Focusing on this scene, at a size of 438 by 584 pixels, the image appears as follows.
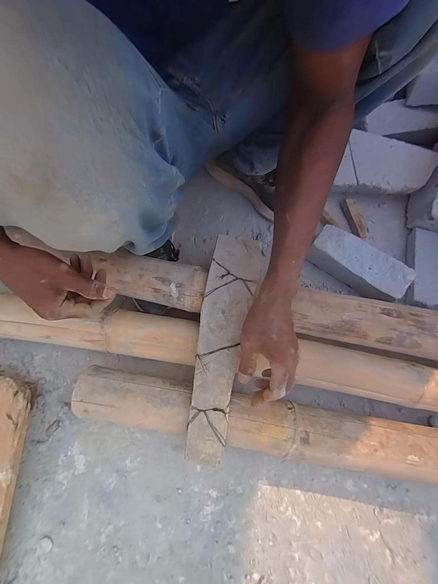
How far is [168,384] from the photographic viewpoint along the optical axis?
1.444ft

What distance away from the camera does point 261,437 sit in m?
0.397

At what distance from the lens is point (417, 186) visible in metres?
0.539

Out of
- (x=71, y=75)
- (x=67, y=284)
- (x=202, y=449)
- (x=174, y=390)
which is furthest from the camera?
(x=174, y=390)

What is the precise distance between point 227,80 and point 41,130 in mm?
299

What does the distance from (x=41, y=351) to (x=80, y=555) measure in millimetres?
394

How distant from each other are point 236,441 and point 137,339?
238 millimetres

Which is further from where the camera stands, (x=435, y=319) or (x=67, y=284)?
(x=435, y=319)

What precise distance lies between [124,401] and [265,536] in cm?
36.3

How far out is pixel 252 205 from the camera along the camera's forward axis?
61.8 cm

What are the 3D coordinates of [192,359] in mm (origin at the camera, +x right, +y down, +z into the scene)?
(-48, 124, 453)

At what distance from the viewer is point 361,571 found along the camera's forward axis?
0.433m

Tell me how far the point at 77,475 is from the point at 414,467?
23.89 inches

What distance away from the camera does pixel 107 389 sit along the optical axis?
423mm

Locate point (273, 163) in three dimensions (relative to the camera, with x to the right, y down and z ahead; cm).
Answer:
(10.8, -25.5, 49.3)

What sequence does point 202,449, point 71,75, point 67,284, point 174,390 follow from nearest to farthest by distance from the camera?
point 71,75 < point 67,284 < point 202,449 < point 174,390

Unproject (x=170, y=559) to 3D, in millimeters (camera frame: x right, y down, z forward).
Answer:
(-89, 492, 456)

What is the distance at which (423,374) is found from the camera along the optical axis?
1.365 feet

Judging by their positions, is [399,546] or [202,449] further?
[399,546]

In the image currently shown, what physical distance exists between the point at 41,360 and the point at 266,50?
0.677m

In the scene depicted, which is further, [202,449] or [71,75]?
[202,449]

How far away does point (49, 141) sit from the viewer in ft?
0.401

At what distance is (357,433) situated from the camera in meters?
0.398
